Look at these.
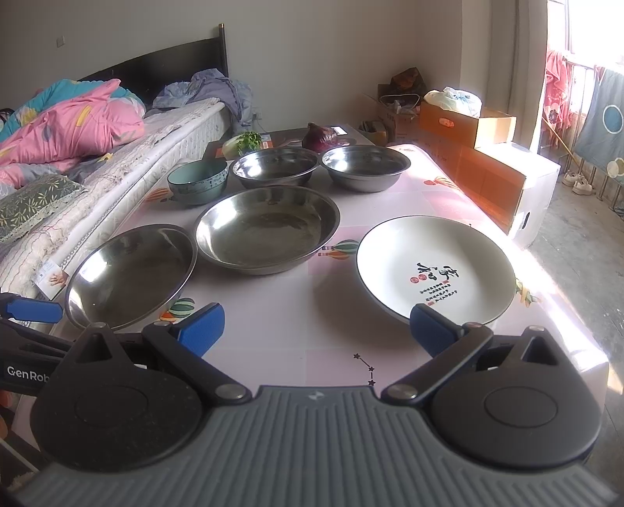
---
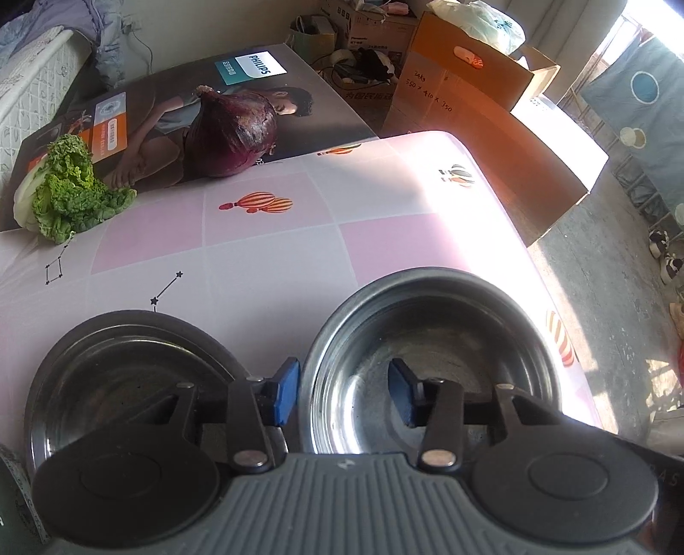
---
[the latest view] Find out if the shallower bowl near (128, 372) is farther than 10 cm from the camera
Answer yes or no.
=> yes
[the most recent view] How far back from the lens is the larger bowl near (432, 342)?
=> 18.7 cm, roughly.
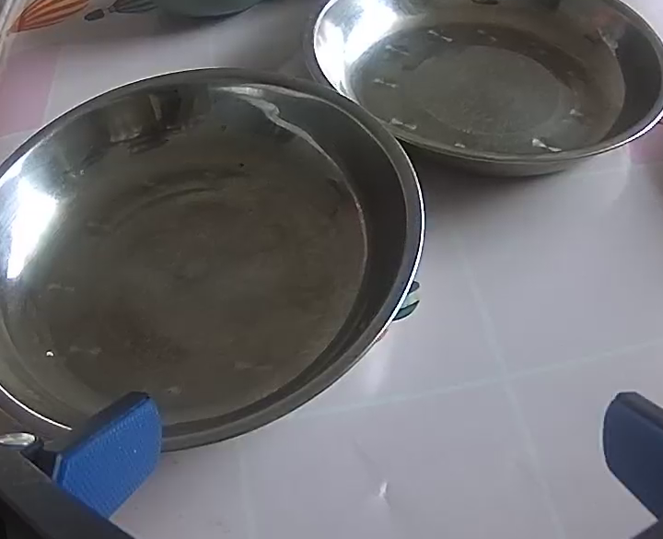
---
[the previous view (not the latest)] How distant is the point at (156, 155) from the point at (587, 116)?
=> They're about 246.9 cm apart.
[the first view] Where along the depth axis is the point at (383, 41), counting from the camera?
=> It's roughly 163.2 cm from the lens.
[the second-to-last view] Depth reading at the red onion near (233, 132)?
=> About 26.0 cm.
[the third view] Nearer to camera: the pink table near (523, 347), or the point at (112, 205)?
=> It's the pink table near (523, 347).
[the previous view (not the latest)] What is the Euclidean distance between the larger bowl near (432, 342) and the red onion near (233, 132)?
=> It's about 24.9 cm.
